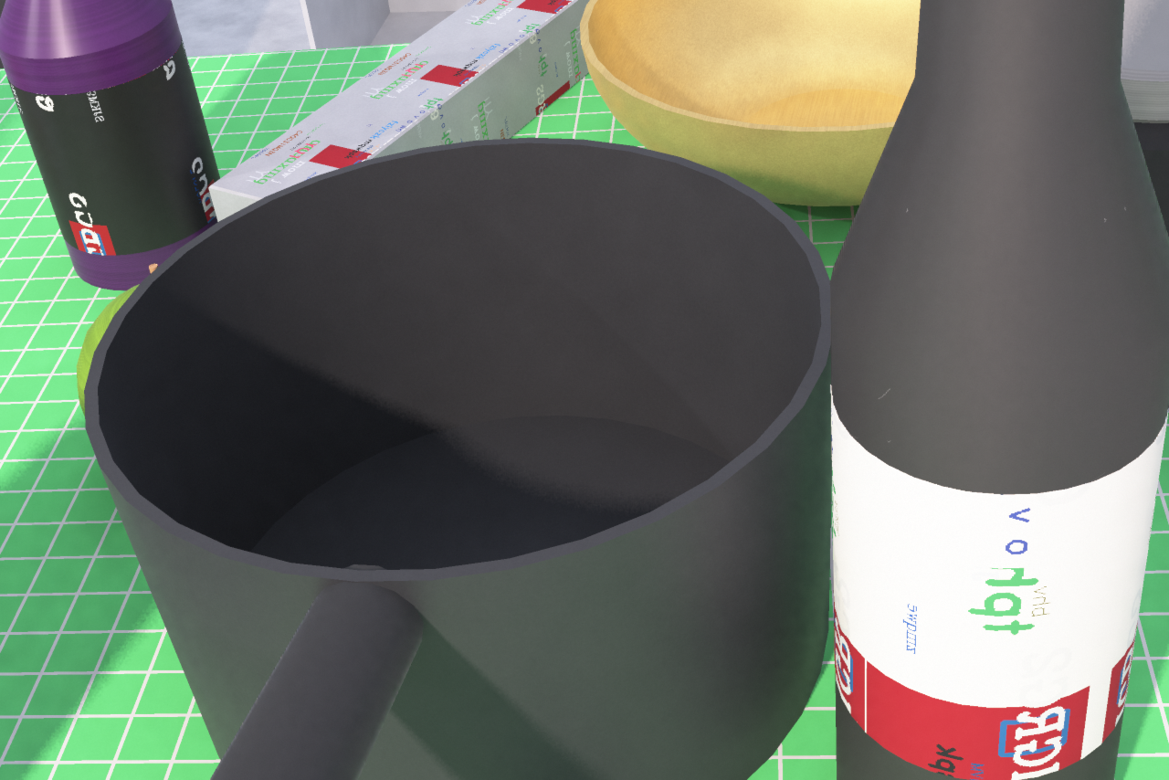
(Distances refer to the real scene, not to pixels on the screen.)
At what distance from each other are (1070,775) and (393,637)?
0.454 ft

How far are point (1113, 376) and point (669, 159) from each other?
0.582 ft

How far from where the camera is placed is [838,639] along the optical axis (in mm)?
331

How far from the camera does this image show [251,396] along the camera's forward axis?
43.7 centimetres

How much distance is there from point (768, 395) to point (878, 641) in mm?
124

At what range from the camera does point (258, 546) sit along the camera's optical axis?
0.451 m

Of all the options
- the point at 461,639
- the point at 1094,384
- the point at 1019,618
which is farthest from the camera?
the point at 461,639

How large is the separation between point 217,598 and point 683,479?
0.548ft

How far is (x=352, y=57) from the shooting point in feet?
2.330

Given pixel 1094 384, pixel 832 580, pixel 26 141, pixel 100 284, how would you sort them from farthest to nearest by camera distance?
pixel 26 141
pixel 100 284
pixel 832 580
pixel 1094 384

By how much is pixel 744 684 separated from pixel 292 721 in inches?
4.79

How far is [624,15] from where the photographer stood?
0.616 metres

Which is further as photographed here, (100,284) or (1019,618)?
(100,284)

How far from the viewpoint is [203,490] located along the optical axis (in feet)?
1.390

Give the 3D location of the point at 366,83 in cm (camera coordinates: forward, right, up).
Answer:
(60.9, -8.2, 11.6)

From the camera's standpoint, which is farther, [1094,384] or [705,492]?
[705,492]

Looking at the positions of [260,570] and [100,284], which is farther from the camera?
[100,284]

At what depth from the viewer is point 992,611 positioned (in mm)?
290

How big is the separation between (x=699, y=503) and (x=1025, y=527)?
2.51 inches

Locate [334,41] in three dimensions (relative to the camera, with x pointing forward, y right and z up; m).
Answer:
(1.754, -0.271, 0.379)

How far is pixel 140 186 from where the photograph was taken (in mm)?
551

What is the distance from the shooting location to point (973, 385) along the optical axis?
261mm

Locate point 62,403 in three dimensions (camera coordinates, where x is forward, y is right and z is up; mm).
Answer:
(523, -169, -4)
